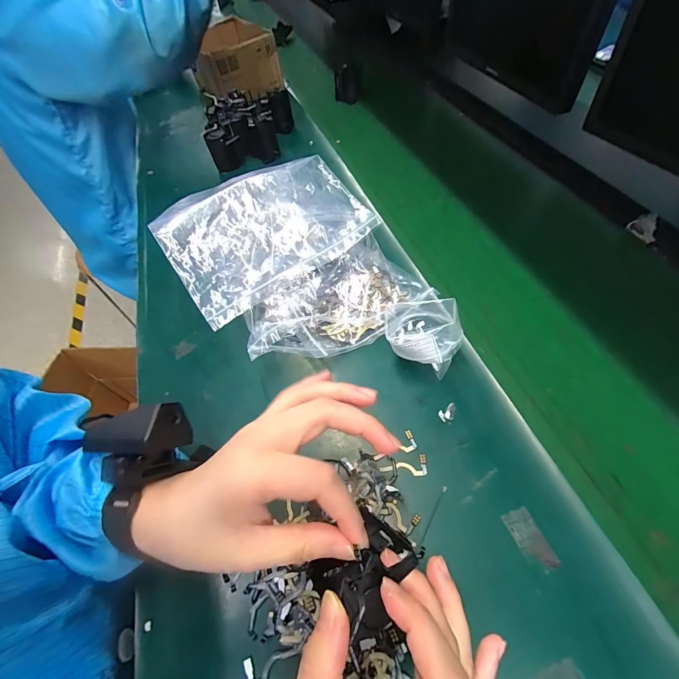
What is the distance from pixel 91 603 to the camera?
8.88 inches

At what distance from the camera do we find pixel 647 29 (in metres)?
0.41

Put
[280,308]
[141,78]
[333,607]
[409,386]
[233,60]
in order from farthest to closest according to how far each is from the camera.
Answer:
[233,60] → [141,78] → [280,308] → [409,386] → [333,607]

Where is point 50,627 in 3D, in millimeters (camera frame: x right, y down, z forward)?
(-166, 165, 194)

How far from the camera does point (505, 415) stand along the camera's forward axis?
31.4 cm

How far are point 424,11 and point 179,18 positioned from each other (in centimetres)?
66.1

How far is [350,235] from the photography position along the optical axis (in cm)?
39.1

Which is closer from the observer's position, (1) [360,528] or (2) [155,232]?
(1) [360,528]

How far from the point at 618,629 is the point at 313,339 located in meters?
0.33

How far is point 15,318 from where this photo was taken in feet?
5.98

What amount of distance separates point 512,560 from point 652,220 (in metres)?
0.46

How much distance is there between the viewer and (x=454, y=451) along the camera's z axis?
12.00 inches

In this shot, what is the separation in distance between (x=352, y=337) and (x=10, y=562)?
0.988 feet

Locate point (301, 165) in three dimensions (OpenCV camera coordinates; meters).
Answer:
(-0.049, -0.225, 0.438)

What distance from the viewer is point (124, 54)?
586 millimetres

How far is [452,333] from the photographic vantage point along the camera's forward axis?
1.048 feet

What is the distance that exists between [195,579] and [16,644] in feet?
0.38

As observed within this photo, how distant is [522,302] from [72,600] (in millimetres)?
481

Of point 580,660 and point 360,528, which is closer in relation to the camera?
point 360,528

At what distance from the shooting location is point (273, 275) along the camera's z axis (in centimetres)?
37.5

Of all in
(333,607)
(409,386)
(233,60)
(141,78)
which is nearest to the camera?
(333,607)

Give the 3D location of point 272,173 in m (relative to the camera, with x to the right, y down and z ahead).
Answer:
(-0.084, -0.210, 0.428)

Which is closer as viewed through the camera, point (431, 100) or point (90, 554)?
point (90, 554)
